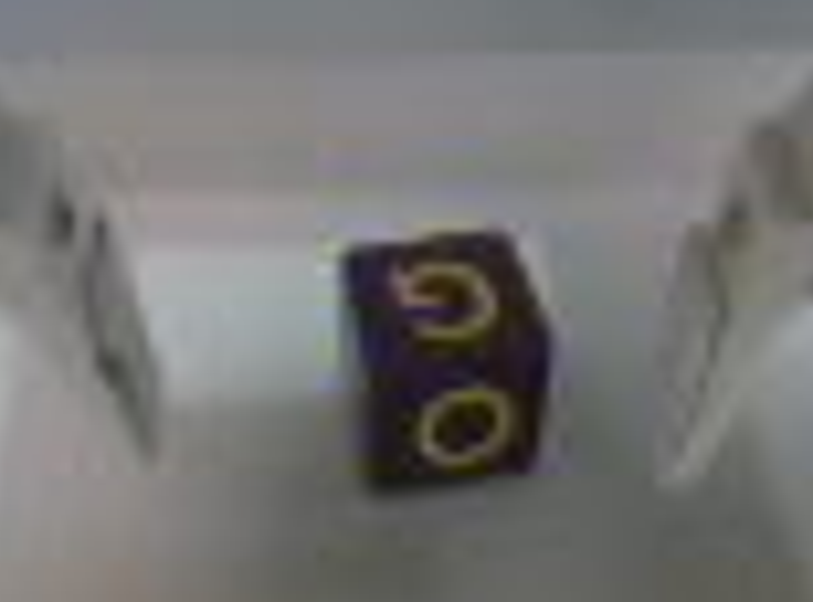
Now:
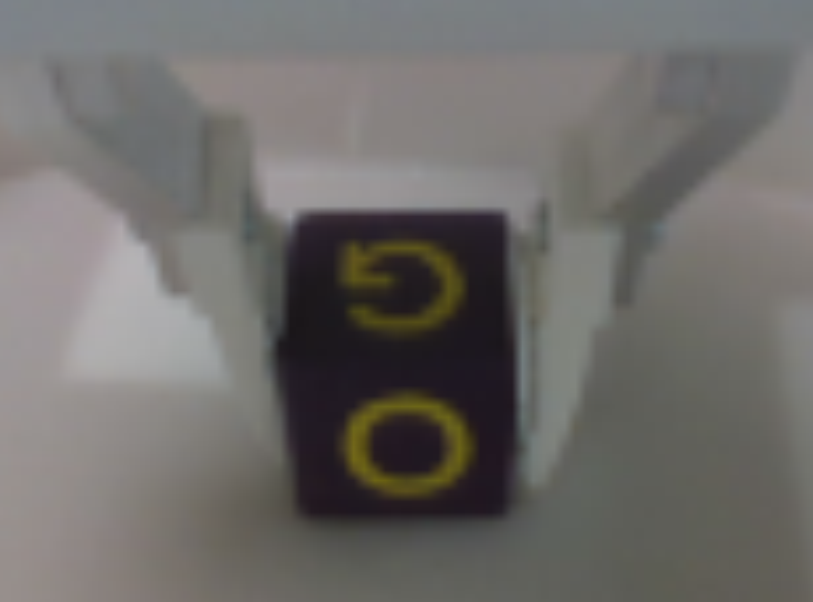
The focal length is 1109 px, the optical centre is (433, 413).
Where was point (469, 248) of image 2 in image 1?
[496, 271]
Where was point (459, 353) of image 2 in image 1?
[513, 357]
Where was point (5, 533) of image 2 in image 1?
[135, 546]
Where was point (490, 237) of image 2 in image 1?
[509, 261]
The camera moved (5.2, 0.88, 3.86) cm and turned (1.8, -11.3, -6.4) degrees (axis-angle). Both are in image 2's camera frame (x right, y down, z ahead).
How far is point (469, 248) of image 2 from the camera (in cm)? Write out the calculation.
Match in image 1: (496, 271)
Lens distortion: small
Without the rotation = (496, 271) rotated by (-1.8, 11.3, 6.4) degrees = (734, 323)
Parallax in x = 734 - 469 = 265 px
Pixels from centre = 734 - 433 = 301 px
Depth = (focal length * move right - pixels from centre * move ahead) / parallax = (1109 * 5.2 - 301 * 3.86) / 265 = (5766.8 - 1161.86) / 265 = 4604.94 / 265 = 17.4 cm
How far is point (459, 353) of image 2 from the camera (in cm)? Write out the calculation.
Match in image 1: (513, 357)
Lens distortion: small
Without the rotation = (513, 357) rotated by (-1.8, 11.3, 6.4) degrees = (742, 413)
Parallax in x = 742 - 459 = 283 px
Pixels from centre = 742 - 433 = 309 px
Depth = (focal length * move right - pixels from centre * move ahead) / parallax = (1109 * 5.2 - 309 * 3.86) / 283 = (5766.8 - 1192.74) / 283 = 4574.06 / 283 = 16.2 cm
